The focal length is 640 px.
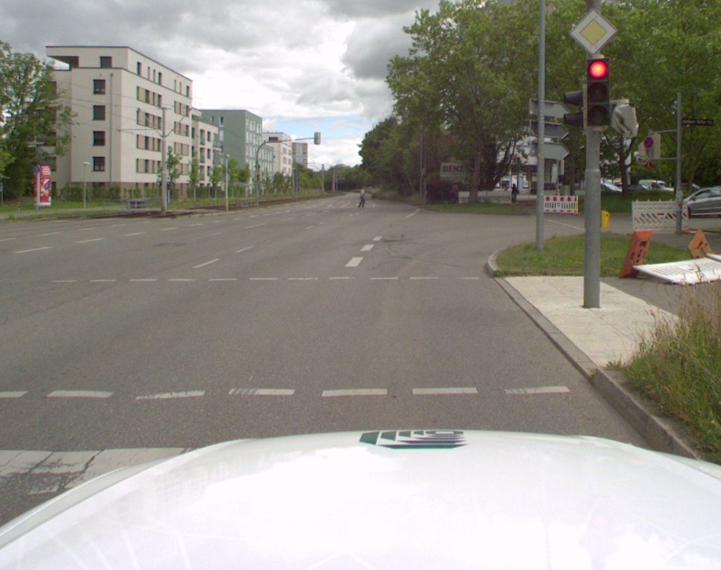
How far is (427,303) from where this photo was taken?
28.6 ft

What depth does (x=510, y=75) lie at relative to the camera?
128 ft

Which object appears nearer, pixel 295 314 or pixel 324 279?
pixel 295 314

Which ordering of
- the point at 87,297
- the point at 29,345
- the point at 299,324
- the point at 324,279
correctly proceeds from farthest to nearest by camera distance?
the point at 324,279 > the point at 87,297 > the point at 299,324 > the point at 29,345

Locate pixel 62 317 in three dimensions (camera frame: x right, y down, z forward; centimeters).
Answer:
(-370, 36, 836)

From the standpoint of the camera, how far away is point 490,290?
9666 millimetres

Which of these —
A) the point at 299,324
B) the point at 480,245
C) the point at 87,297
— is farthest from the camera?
the point at 480,245

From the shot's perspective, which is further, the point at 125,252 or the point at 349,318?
the point at 125,252

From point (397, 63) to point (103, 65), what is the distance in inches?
1779

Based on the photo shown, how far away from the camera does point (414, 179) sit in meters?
61.6

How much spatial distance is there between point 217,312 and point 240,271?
3.99 metres

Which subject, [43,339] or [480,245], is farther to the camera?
[480,245]

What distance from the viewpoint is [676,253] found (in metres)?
13.1

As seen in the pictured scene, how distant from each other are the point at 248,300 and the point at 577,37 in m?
5.61

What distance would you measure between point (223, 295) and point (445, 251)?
6.83 m

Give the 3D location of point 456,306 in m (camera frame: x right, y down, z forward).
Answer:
(1.27, 0.27, 8.36)

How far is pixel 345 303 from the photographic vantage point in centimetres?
885

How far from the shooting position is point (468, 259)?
1357 cm

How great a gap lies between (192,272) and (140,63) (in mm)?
72793

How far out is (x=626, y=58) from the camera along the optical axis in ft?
112

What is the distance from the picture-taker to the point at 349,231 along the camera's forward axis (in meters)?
22.7

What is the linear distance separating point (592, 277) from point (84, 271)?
9.51 m

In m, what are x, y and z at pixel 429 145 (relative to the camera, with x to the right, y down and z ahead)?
(6.39, -12.52, 56.74)
